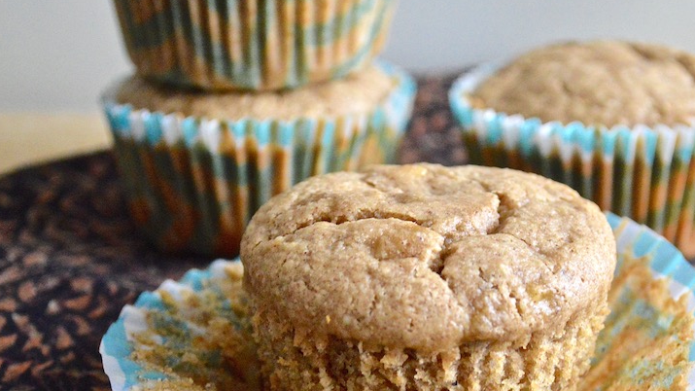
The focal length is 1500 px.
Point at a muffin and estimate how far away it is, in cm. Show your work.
Location: (427, 305)
Opposite edges: (253, 323), (608, 284)
Span in pixels = sqrt((608 - 253)^2 + (323 - 284)^2) = 357 px
Physical span: about 6.6 cm
Depth = focal length * physical span / span in pixels = 1500 * 6.6 / 357 = 27.7 cm
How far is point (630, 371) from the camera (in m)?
0.296
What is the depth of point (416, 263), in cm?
27.1
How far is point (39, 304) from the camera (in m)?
0.336
